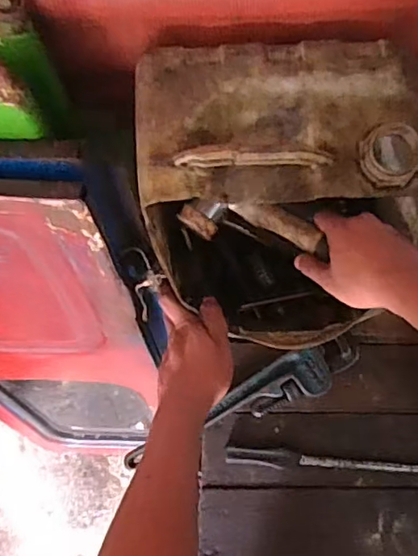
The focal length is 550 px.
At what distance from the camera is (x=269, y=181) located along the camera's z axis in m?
0.51

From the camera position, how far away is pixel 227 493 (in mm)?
705

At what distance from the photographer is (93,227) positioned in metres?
0.50

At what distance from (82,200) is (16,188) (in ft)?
0.18

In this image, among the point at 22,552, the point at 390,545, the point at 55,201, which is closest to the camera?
the point at 55,201

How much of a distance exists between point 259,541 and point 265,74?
570 millimetres

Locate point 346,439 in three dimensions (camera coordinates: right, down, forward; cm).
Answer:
(18.5, 21.7, 70.6)

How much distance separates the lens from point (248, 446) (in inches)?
28.14

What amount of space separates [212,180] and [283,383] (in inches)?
12.41

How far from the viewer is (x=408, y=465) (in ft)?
2.29

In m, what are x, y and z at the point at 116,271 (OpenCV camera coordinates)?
(-0.092, -0.005, 0.571)

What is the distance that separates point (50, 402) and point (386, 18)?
4.389 ft

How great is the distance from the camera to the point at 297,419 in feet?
2.35

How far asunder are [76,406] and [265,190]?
3.931 feet

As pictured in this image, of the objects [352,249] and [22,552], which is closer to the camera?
[352,249]

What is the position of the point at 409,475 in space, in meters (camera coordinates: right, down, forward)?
(0.270, 0.266, 0.699)

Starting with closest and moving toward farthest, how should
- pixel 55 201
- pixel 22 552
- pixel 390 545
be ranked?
pixel 55 201 → pixel 390 545 → pixel 22 552

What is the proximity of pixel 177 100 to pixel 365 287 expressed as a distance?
0.24m

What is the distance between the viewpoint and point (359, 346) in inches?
28.63

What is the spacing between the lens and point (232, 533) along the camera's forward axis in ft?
2.31

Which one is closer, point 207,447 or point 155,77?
point 155,77

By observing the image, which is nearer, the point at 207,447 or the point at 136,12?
the point at 136,12

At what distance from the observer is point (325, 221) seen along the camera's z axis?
53.2 cm
